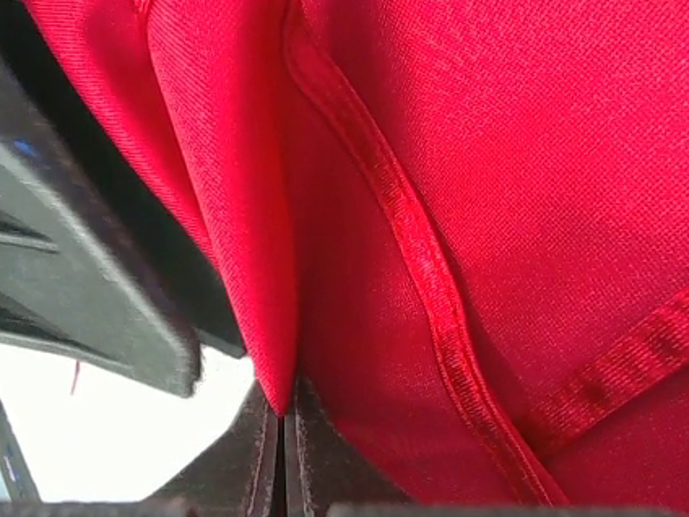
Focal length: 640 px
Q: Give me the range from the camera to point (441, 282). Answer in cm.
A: 13.0 cm
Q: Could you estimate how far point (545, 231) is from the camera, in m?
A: 0.113 m
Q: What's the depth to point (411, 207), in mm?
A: 131 mm
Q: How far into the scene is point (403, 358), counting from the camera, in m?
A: 0.143 m
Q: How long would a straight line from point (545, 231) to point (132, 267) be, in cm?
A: 7.2 cm
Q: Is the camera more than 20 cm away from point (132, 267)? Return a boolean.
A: false
